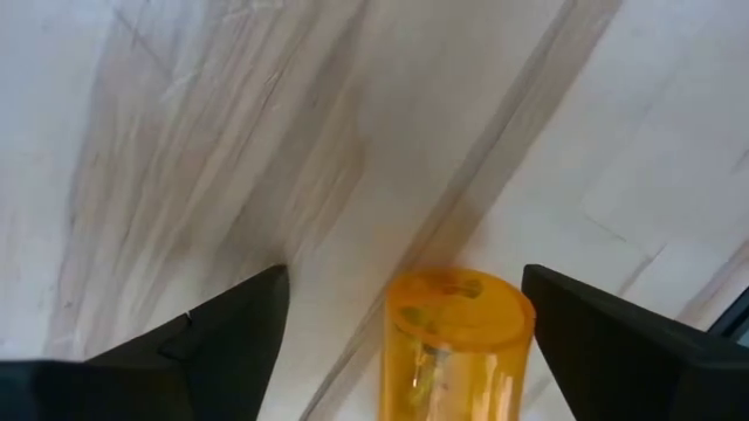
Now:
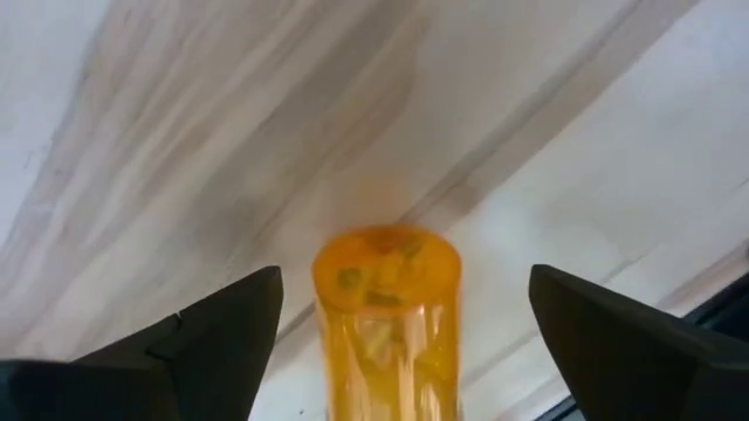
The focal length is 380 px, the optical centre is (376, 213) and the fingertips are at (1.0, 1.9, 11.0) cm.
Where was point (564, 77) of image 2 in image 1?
[517, 96]
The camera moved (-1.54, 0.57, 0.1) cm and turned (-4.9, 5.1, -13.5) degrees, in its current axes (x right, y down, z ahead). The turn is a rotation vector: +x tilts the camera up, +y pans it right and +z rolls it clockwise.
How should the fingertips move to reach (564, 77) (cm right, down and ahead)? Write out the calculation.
In image 1: (517, 96)
Lens distortion: small
Without the rotation = (517, 96) rotated by (4.9, -5.1, 13.5) degrees = (510, 97)
Parallax in x = 510 - 564 = -54 px
Pixels from centre = 510 - 376 = 134 px
Depth = (focal length · move right - pixels from centre · move ahead) / parallax = (380 · (-1.54) - 134 · 0.1) / (-54) = (-585.2 - 13.4) / (-54) = -598.6 / (-54) = 11.1 cm
Right of the camera = (x - centre x) · depth / focal length = (564 - 376) · 11.1 / 380 = 5.5 cm
Down from the camera = (y - centre y) · depth / focal length = (77 - 213) · 11.1 / 380 = -4.0 cm
From the fingertips = (right, down, depth) - fingertips = (5.5, -4.0, 11.1) - (1.0, 1.9, 11.0) = (4.5, -5.9, 0.1) cm
Between the fingers? no
